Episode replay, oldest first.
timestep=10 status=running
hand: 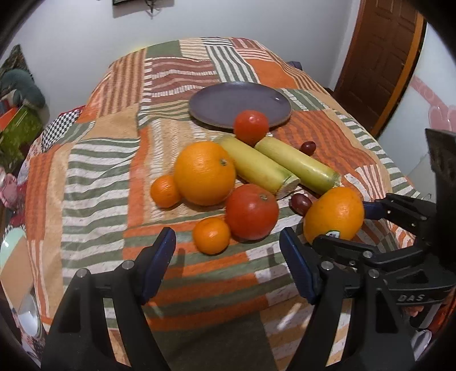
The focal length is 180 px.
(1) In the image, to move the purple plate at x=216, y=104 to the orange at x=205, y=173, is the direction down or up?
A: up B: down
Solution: B
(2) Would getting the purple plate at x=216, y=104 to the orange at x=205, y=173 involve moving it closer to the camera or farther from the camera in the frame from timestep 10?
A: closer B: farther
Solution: A
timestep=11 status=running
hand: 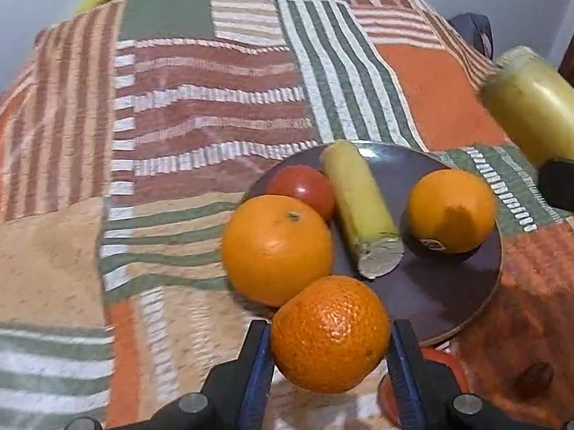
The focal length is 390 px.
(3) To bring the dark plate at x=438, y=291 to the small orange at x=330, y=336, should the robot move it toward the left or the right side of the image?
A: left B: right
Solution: A
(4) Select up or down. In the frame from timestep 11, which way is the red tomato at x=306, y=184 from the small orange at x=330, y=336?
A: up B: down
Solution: A
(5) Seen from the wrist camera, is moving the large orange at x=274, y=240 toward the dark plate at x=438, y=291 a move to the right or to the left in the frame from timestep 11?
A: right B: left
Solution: A
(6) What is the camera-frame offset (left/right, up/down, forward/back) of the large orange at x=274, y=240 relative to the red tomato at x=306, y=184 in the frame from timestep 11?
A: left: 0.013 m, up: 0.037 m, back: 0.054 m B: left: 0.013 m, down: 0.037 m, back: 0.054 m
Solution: B
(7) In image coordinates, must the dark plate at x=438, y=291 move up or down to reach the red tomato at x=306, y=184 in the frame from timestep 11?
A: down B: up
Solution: B
